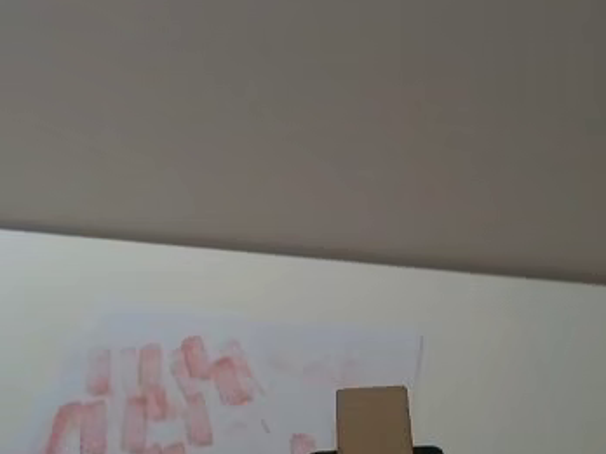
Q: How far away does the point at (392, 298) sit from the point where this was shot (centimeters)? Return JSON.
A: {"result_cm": 43.9}
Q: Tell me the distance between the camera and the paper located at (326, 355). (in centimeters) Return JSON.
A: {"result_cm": 39.9}
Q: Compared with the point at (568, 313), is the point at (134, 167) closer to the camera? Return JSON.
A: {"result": false}
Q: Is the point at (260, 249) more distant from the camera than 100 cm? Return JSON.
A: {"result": false}
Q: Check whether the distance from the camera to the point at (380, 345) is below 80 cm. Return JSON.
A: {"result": true}
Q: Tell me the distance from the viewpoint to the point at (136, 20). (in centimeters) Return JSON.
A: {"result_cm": 44.5}
